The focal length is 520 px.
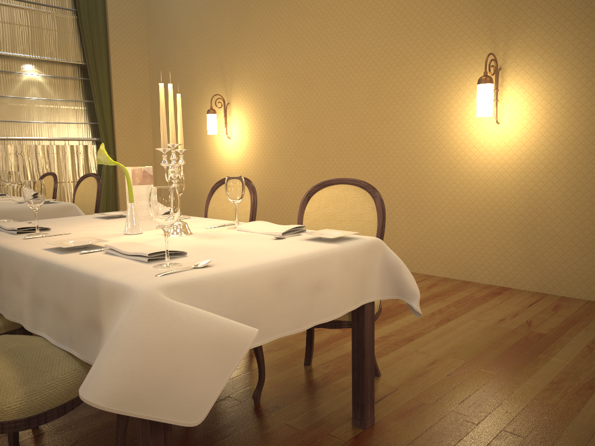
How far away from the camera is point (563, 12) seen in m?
3.59

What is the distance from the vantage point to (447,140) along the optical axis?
14.1 ft

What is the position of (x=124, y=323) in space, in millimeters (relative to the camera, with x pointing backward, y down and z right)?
(-1212, 237, -408)

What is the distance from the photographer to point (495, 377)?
2455 millimetres

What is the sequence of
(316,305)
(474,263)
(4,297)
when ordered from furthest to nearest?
1. (474,263)
2. (4,297)
3. (316,305)

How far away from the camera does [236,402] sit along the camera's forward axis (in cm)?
225

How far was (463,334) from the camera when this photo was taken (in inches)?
120

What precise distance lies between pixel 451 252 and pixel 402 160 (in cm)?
92

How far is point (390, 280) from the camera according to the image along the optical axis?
1.98 metres

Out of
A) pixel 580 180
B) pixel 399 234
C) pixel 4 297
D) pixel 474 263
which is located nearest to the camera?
pixel 4 297

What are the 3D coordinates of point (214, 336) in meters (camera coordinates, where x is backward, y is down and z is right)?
(-1.24, 0.27, -0.20)

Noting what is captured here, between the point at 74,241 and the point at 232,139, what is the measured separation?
4.43 m

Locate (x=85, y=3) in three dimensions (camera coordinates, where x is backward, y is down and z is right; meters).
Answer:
(-6.53, -2.79, -2.68)

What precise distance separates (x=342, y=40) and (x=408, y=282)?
3541 millimetres

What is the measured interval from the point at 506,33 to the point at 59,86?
5362 millimetres

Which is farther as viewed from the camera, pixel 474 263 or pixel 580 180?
pixel 474 263

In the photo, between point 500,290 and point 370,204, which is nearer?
point 370,204

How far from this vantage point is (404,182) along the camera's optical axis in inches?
182

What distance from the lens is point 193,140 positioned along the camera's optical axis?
263 inches

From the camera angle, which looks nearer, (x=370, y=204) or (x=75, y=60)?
(x=370, y=204)

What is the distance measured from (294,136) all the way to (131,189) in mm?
3492

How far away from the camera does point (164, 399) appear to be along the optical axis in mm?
1204

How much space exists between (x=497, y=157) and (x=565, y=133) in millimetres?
507
